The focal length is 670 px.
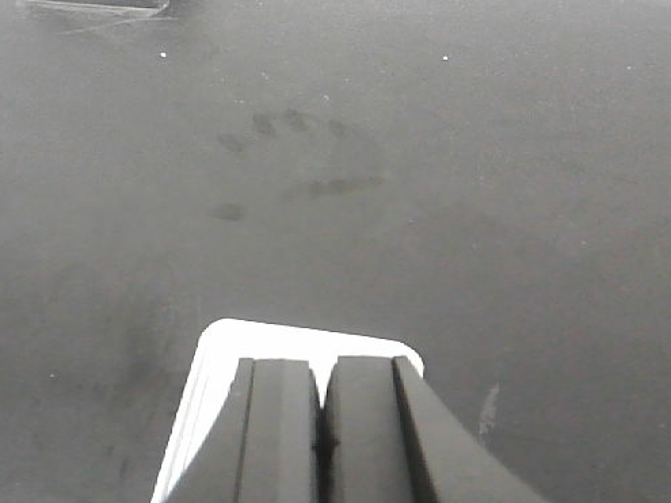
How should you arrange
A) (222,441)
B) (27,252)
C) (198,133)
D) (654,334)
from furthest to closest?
(198,133), (27,252), (654,334), (222,441)

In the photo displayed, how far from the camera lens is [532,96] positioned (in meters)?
0.581

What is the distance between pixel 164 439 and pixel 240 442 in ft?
1.133

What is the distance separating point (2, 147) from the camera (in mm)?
561

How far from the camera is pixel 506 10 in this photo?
25.57 inches

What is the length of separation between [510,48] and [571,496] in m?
0.400

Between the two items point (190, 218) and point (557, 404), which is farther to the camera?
point (190, 218)

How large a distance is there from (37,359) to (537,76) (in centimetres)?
46.5

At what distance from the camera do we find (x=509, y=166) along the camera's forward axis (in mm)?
537

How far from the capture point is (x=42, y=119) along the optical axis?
578 mm

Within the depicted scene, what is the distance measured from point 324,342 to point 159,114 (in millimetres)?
268

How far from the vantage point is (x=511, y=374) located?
0.435m

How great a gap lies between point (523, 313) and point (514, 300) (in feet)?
0.038

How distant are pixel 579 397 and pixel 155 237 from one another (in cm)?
31.4

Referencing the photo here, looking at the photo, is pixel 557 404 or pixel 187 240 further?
pixel 187 240

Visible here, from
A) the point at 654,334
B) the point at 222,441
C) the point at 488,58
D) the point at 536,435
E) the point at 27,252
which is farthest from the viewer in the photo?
the point at 488,58

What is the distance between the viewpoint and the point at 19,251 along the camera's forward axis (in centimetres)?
49.8

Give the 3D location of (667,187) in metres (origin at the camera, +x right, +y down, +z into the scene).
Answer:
(0.254, -0.049, 0.522)

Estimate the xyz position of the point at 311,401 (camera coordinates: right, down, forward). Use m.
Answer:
(-0.004, 0.023, 0.101)

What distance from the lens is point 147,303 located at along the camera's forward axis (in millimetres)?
470

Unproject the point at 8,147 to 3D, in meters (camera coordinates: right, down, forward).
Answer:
(-0.276, -0.089, 0.561)

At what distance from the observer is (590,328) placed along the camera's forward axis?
0.454m

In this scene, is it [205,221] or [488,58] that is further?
[488,58]
